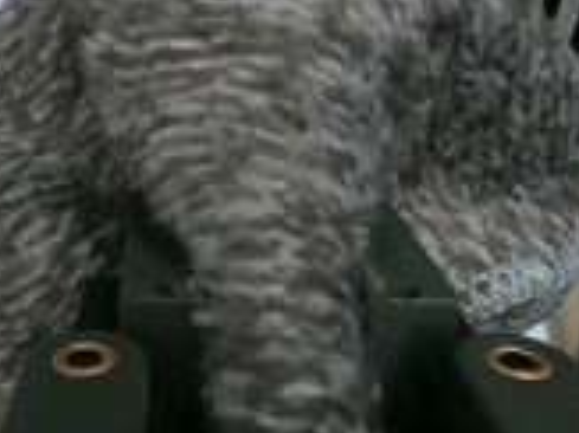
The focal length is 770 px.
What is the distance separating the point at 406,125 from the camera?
98 millimetres

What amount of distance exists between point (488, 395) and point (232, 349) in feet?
0.077

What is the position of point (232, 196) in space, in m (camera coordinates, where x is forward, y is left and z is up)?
(0.080, 0.006, 0.002)

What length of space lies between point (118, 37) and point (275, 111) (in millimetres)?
21

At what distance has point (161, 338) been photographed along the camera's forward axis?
77 mm

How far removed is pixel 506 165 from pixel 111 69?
54 mm

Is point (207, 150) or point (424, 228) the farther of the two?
point (424, 228)

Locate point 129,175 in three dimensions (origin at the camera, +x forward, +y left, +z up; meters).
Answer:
(0.090, 0.019, 0.005)

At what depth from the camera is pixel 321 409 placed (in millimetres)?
74

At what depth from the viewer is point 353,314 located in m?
0.080

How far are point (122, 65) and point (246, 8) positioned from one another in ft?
0.051

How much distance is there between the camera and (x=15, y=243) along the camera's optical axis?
95mm

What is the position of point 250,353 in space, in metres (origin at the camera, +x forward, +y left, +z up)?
(0.075, 0.004, -0.013)

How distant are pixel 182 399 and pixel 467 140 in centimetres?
5.0

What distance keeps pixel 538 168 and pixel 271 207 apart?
0.044m

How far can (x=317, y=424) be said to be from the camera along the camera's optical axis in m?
0.073

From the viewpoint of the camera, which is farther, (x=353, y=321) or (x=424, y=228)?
(x=424, y=228)

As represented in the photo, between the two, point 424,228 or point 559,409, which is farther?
point 424,228

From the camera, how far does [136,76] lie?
0.282 feet

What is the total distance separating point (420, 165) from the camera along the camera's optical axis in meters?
0.104

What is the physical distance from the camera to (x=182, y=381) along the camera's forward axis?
0.079 metres
